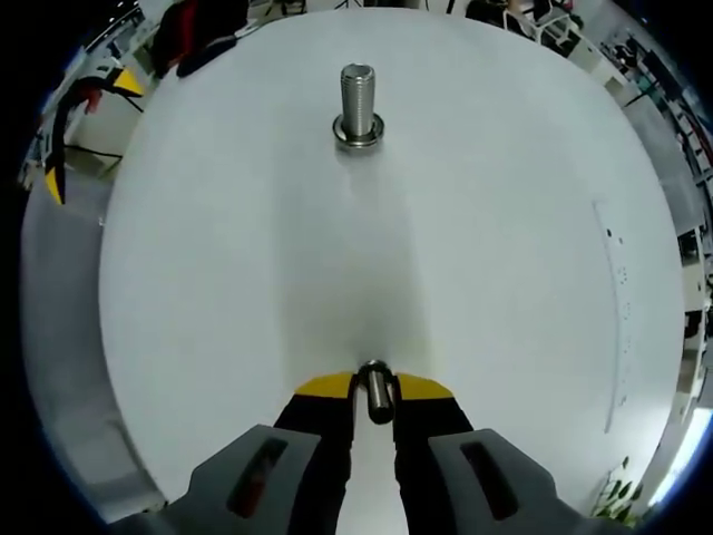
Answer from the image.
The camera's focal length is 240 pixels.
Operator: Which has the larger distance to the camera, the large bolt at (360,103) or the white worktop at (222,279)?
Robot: the white worktop
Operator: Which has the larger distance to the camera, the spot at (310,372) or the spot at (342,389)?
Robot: the spot at (310,372)
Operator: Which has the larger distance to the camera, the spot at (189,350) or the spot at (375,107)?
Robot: the spot at (375,107)
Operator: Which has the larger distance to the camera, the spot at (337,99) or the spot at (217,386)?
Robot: the spot at (337,99)
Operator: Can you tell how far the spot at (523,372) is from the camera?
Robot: 134 millimetres
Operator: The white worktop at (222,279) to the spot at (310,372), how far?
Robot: 87 millimetres
